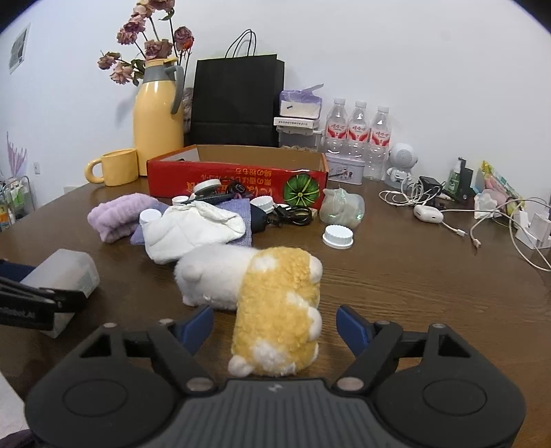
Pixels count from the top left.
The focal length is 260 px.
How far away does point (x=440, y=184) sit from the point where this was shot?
approx. 67 cm

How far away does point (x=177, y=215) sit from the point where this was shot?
approx. 28 cm

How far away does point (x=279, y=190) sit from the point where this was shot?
approx. 41 cm

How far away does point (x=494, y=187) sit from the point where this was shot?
approx. 54 cm

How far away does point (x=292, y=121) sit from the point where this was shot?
approx. 56 cm

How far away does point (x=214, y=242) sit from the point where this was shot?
approx. 27 cm

